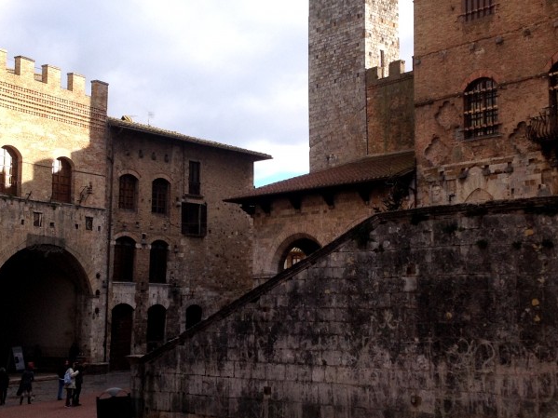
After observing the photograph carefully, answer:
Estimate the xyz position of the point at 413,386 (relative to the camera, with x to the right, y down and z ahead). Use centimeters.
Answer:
(202, 268, 1242)

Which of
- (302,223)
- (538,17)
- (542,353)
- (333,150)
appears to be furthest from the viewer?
(333,150)

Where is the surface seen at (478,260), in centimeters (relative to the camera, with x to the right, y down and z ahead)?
(291, 74, 1202)

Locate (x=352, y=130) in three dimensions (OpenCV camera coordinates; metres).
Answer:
(2.81, -3.00, 31.06)

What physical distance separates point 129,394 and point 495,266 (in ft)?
25.4

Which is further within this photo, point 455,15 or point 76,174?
point 76,174

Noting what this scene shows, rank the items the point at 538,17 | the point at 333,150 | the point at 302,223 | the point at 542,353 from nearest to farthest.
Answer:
the point at 542,353, the point at 538,17, the point at 302,223, the point at 333,150

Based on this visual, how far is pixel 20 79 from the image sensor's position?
2923cm

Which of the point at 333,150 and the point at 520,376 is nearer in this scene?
the point at 520,376

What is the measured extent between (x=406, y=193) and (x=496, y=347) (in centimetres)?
1272

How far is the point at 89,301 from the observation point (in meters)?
31.2

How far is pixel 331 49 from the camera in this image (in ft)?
107

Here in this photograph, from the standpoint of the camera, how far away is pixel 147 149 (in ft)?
111

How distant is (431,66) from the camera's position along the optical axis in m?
24.3

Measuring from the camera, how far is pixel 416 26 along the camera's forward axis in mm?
24735

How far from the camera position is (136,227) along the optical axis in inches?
1310

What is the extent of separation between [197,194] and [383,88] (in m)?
10.4

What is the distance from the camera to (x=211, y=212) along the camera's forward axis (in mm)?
36324

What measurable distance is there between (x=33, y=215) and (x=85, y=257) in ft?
9.27

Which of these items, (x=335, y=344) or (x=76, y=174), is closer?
(x=335, y=344)

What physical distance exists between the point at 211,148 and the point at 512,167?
17065mm

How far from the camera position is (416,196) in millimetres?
24011

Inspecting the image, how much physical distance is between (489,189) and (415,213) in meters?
10.4
